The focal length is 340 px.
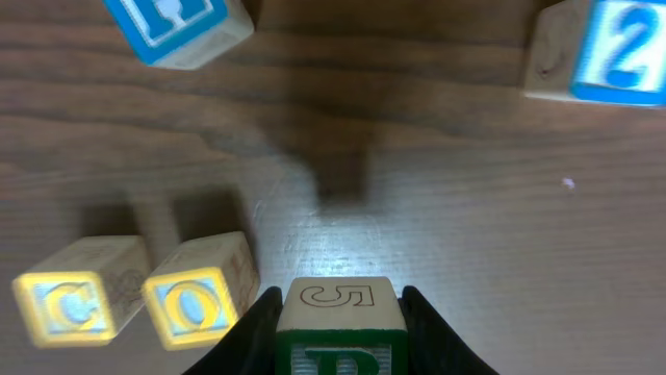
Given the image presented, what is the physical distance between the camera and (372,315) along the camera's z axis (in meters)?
0.075

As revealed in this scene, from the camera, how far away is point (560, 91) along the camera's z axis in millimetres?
102

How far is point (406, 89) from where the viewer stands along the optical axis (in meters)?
0.126

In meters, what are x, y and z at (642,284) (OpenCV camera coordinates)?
(0.136, 0.043, 0.148)

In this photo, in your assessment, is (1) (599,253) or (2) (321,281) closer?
(2) (321,281)

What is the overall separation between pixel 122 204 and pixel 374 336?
0.408ft

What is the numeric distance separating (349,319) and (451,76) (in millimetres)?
95

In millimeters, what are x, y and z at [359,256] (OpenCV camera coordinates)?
(10, 30, 147)

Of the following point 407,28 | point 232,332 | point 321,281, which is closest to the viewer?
point 232,332

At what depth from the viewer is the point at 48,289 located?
0.119 meters

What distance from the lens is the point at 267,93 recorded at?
0.128 meters

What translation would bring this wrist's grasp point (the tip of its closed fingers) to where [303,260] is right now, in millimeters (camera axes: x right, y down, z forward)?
(-13, -2, 53)

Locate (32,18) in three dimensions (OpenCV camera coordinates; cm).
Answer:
(-10.9, -6.1, 12.1)

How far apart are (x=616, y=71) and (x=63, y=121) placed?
190 millimetres

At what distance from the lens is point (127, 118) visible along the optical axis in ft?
0.430

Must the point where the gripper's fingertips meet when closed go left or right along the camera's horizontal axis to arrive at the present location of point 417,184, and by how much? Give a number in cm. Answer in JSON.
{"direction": "right", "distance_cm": 3.4}

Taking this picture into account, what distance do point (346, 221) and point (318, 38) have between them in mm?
72

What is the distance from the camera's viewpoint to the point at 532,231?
14.2 cm

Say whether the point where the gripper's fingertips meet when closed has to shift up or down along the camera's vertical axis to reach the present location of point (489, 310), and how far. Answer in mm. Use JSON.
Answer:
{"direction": "down", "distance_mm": 22}

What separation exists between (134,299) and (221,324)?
0.138 feet

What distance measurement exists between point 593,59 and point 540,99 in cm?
3.3

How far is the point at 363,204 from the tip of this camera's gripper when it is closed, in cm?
5.3

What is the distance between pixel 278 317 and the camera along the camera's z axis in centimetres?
8.9

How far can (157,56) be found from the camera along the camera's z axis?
0.096 metres

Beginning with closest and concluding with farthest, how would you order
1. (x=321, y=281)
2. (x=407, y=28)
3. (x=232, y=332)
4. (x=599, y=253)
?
(x=232, y=332) < (x=321, y=281) < (x=407, y=28) < (x=599, y=253)

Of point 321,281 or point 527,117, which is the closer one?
point 321,281

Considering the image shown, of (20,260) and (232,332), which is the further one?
(20,260)
